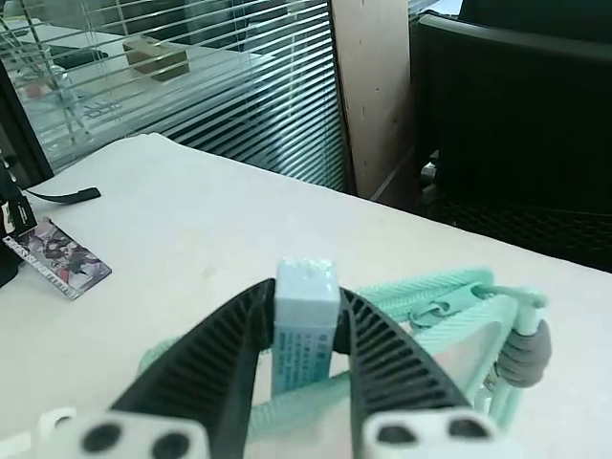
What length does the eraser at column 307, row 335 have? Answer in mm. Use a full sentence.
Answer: A ruler laid along the eraser at column 307, row 335 would read about 39 mm.
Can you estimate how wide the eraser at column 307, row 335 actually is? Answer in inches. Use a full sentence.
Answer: The eraser at column 307, row 335 is roughly 0.7 in across.
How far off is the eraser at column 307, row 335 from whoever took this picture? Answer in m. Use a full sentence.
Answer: The eraser at column 307, row 335 lies at roughly 0.124 m from the camera.
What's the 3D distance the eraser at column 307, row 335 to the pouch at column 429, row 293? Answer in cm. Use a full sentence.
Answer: The distance from the eraser at column 307, row 335 to the pouch at column 429, row 293 is 7.8 cm.
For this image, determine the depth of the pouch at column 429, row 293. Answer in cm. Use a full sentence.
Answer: The depth of the pouch at column 429, row 293 is 18.3 cm.
